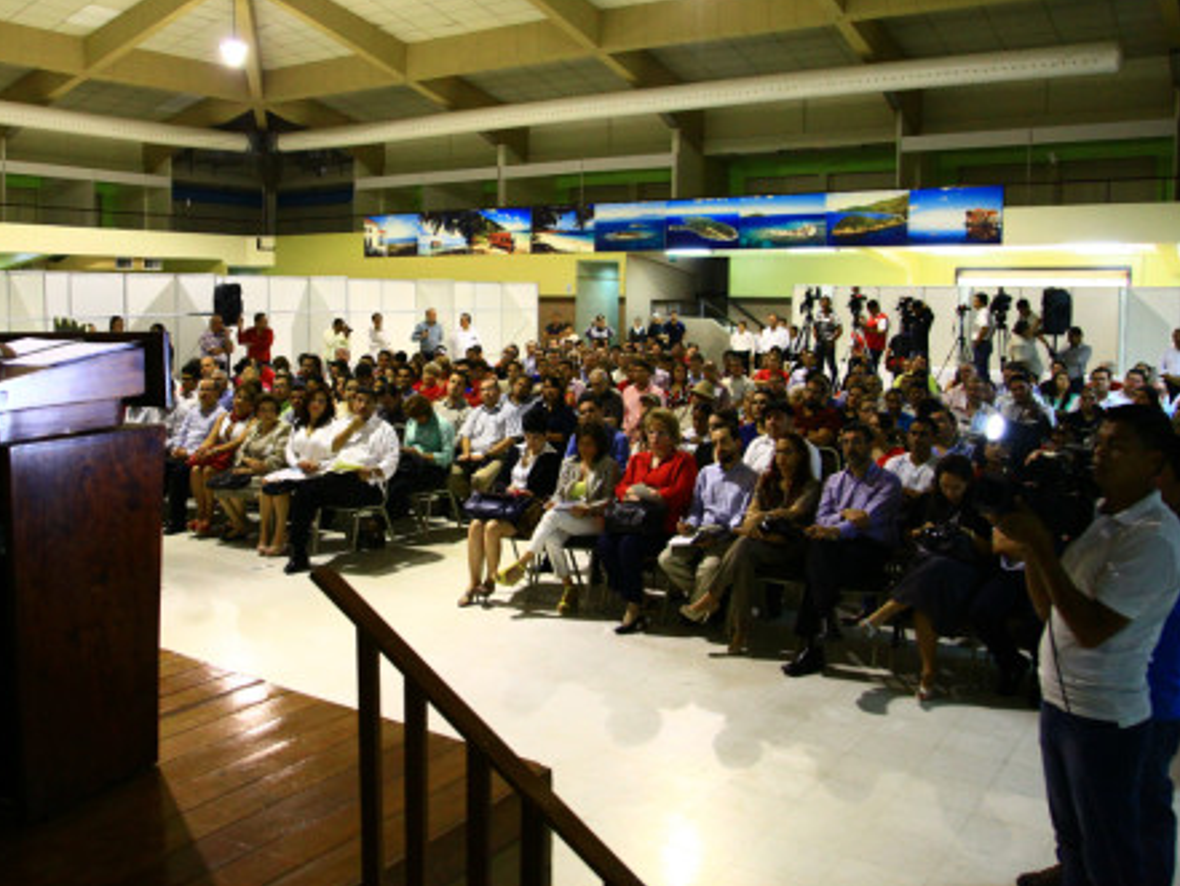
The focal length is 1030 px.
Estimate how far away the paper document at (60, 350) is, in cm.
215.8
